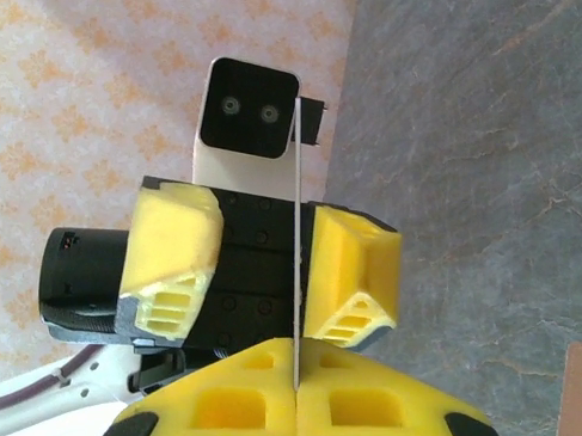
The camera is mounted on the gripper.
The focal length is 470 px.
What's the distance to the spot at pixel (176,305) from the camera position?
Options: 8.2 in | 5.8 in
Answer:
5.8 in
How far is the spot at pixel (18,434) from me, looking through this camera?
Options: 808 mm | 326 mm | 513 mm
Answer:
326 mm
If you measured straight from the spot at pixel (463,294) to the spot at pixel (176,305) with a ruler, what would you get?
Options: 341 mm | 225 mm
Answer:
341 mm
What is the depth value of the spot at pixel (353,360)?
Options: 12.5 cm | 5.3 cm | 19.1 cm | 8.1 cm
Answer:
8.1 cm
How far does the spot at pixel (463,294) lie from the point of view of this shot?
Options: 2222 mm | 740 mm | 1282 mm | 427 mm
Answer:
427 mm
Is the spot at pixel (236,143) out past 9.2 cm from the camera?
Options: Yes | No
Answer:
Yes
